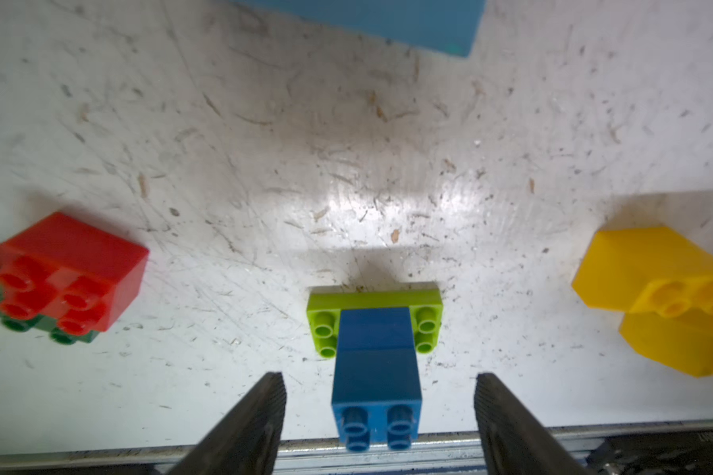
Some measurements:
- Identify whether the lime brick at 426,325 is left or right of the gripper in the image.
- Right
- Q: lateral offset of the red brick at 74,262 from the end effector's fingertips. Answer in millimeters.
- 106mm left
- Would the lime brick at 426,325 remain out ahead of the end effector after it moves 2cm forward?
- Yes
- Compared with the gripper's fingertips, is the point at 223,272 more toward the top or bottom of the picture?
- Top
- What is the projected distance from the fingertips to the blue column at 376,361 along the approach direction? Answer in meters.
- Roughly 0.007m
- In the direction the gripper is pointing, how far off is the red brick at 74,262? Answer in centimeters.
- Roughly 1.6cm
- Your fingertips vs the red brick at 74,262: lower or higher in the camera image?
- Lower
